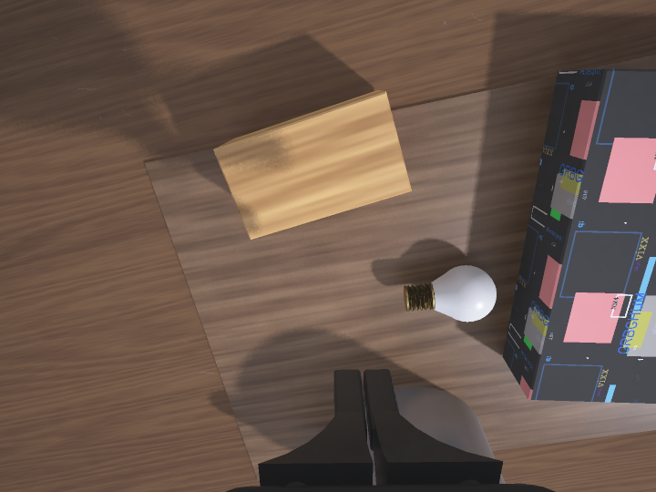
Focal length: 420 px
Query: Find the depth of pixel [637, 199]. (in cm) Just the number.
Result: 17.3
Query: Please tell me whether the block seen at [315, 165] or pixel [120, 285] is farther from the camera.
Result: pixel [120, 285]
Query: is the bulb seen at [455, 294] more distant from the lens than pixel [623, 117]
Result: yes
Query: What's the z-distance of pixel [372, 212] from the camera in cm? Just the number.
Result: 21.7
Query: how far away is pixel [372, 212] from pixel [120, 285]
(in cm) Just the number.
Result: 14.7
Query: Estimate how far from the lens pixel [13, 148] is. (in cm) Just the number.
Result: 21.2
